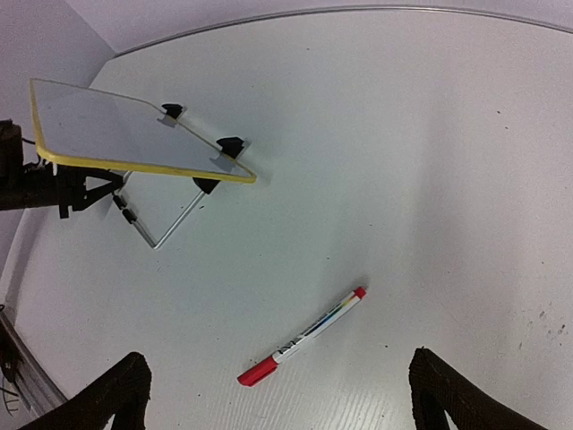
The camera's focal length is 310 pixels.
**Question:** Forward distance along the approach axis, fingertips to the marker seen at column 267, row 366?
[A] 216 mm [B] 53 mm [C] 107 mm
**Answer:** [C] 107 mm

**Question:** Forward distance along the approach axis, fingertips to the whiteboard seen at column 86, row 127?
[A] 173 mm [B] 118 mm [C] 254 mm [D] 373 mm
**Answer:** [A] 173 mm

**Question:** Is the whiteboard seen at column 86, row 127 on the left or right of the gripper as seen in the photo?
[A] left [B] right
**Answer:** [A] left

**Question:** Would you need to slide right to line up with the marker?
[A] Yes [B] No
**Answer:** [B] No

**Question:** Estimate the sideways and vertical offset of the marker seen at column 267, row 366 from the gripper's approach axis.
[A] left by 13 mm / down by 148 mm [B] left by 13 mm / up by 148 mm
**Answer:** [A] left by 13 mm / down by 148 mm

